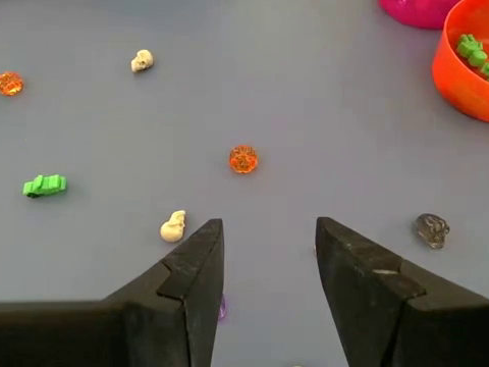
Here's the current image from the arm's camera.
Question: If this photo were mirrored left to right, would the grey skull end up on the left half?
Answer: Yes.

Question: If the camera pans steadily, which direction, right or left, keeps the orange bowl at (483, 97) in view the longest?
Answer: Right.

Question: Relative to the gripper in the camera image, which side does the grey skull occupy, left or right?
Answer: Right.

